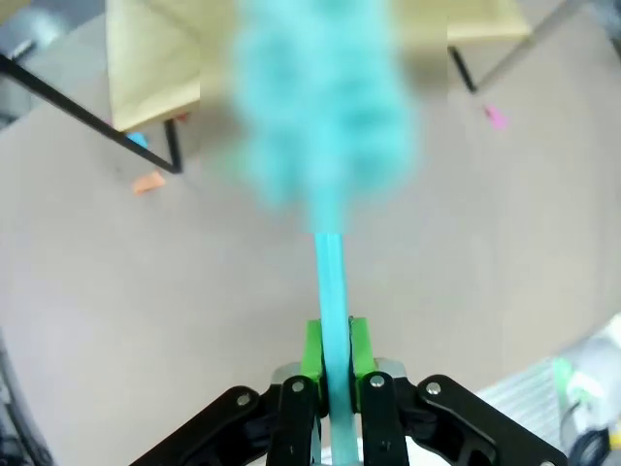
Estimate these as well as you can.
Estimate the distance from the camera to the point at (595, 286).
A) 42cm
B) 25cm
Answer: A
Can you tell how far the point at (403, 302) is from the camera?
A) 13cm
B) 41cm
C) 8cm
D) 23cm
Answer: B
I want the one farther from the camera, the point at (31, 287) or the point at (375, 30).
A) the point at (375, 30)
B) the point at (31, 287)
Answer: B
